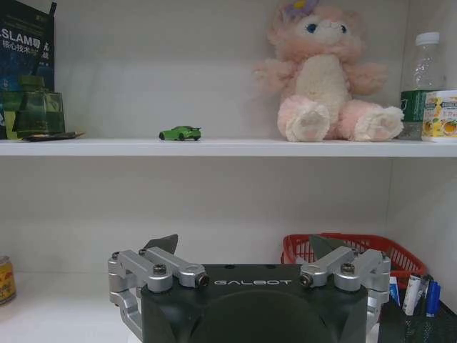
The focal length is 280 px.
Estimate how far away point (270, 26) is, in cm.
58.3
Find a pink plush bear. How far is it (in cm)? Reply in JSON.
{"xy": [325, 75], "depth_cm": 49.8}
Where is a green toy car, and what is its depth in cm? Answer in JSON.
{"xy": [180, 133], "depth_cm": 47.2}
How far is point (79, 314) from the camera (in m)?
0.560
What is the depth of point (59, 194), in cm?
67.7
